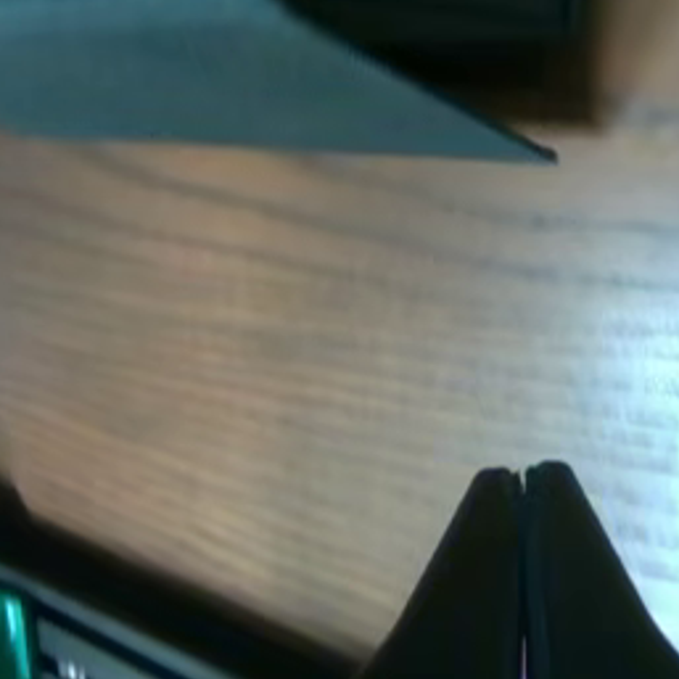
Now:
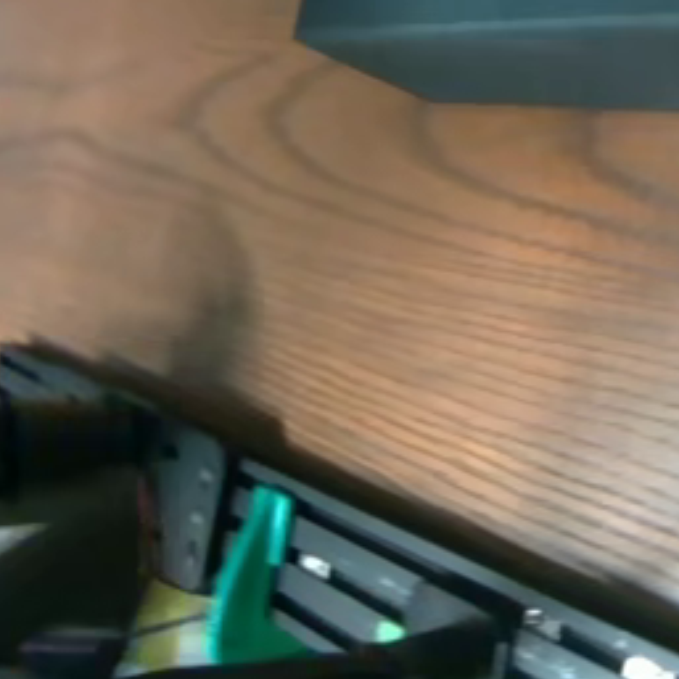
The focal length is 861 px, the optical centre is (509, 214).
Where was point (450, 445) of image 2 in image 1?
[183, 507]
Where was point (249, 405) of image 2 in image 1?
out of view
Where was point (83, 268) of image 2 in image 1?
out of view
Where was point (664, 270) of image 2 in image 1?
[356, 270]
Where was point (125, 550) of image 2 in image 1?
on the gripper
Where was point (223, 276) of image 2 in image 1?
out of view
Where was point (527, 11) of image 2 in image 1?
out of view
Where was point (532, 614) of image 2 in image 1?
out of view
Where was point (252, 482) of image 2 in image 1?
out of view
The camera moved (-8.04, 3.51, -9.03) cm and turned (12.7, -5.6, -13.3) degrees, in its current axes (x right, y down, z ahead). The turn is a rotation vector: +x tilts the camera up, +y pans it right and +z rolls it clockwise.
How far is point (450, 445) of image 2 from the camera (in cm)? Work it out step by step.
In image 1: (183, 507)
Lens distortion: small
With the camera's turn undone = (183, 507) rotated by (-12.7, 5.6, 13.3) degrees = (166, 641)
Disparity in x = 166 - 450 = -284 px
Pixels from centre = 166 - 509 = -343 px
Depth = (focal length * move right - pixels from centre * move ahead) / disparity = (861 * (-8.04) - (-343) * (-9.03)) / (-284) = (-6922.44 - 3097.29) / (-284) = -10019.73 / (-284) = 35.3 cm
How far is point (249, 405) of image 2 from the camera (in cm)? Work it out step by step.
In image 1: out of view, so can't triangulate
Depth by eye: about 43.5 cm
